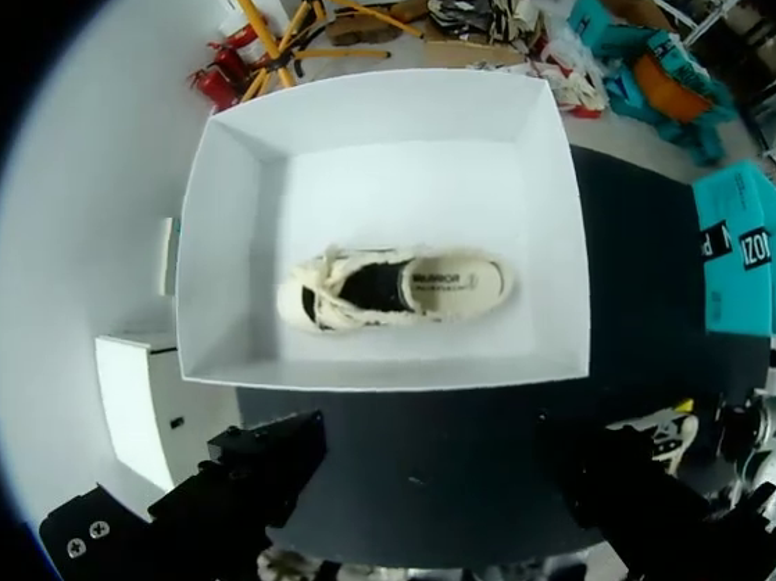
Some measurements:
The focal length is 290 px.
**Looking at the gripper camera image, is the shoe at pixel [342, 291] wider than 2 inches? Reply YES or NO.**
YES

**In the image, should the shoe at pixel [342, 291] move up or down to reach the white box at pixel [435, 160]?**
up

